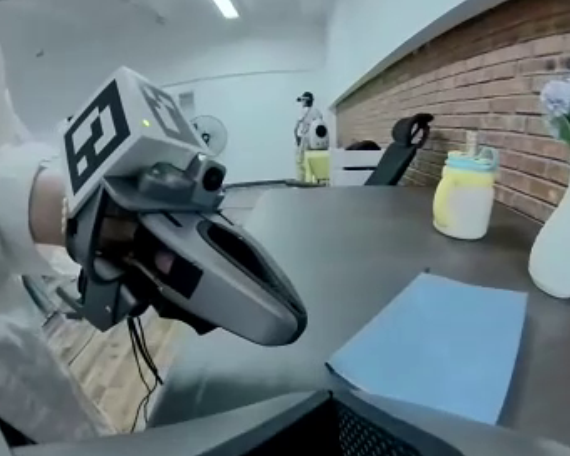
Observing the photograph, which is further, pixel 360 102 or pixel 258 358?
pixel 360 102

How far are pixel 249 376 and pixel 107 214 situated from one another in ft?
0.60

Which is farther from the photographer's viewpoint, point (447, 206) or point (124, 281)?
point (447, 206)

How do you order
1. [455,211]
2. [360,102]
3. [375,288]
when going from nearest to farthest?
[375,288], [455,211], [360,102]

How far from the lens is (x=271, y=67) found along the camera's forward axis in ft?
13.84

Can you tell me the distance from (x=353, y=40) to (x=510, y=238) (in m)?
2.44

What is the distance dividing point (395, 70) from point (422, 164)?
31.66 inches

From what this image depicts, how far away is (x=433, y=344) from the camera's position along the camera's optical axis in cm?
20.5

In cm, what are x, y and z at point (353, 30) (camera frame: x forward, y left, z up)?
(204.8, -54.8, 187.4)

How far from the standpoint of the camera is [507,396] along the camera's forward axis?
0.443ft

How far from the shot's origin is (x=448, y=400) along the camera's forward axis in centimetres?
14.7

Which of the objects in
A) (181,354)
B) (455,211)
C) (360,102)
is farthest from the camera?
(360,102)

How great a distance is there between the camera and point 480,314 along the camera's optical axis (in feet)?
0.74

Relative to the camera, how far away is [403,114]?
146.5 centimetres

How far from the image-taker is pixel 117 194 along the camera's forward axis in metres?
0.12

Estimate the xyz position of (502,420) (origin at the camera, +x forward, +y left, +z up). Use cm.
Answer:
(11.9, -16.9, -15.3)

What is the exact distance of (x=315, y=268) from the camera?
1.292ft

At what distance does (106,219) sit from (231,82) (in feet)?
16.46

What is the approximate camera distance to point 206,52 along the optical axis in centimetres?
419.4

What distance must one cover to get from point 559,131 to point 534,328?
265 mm

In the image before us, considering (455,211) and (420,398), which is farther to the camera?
(455,211)

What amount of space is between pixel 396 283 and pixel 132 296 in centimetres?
31.1

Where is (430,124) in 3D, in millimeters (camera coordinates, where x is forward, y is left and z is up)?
(1132, -718, 559)
